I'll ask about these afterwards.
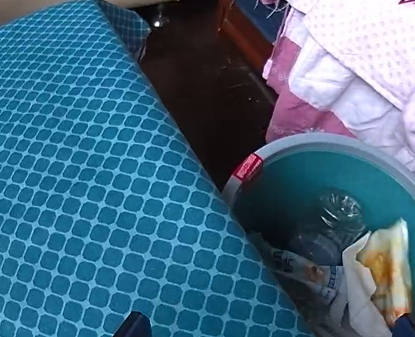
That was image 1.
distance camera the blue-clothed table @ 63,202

187 millimetres

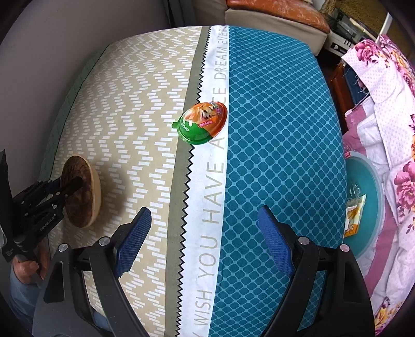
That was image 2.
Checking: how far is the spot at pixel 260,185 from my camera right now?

175 millimetres

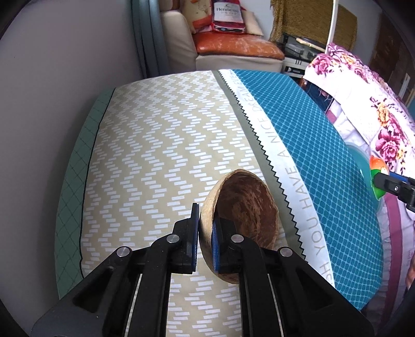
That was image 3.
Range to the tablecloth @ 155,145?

248 millimetres

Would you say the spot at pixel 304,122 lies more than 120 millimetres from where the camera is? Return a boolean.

True

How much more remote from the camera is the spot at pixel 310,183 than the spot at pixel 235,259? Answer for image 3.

137 millimetres

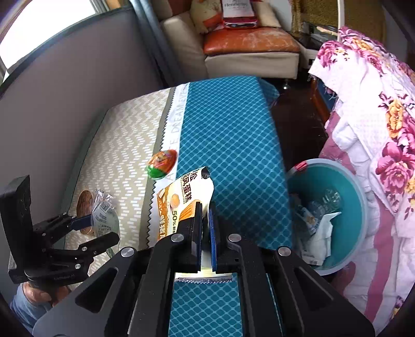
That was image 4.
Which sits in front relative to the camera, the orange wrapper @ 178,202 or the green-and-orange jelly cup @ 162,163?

The orange wrapper

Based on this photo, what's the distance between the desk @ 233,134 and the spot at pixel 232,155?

47 millimetres

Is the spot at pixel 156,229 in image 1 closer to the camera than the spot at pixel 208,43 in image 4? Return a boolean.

True

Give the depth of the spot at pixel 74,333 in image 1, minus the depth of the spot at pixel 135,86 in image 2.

-84 millimetres

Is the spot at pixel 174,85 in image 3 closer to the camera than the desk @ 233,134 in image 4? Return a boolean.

False

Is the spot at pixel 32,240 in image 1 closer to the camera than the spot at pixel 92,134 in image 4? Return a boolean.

True

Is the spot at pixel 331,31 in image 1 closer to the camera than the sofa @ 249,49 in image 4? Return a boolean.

True

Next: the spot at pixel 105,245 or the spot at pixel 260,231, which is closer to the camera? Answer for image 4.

The spot at pixel 105,245

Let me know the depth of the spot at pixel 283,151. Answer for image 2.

181 millimetres

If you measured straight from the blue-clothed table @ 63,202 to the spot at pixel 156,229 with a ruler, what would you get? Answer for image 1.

61 millimetres

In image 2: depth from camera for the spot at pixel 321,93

194 millimetres

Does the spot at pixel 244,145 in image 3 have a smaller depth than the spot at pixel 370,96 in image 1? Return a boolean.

True

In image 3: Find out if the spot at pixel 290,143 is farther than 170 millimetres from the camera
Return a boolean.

True

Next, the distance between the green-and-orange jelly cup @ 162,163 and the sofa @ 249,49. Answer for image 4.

931 millimetres

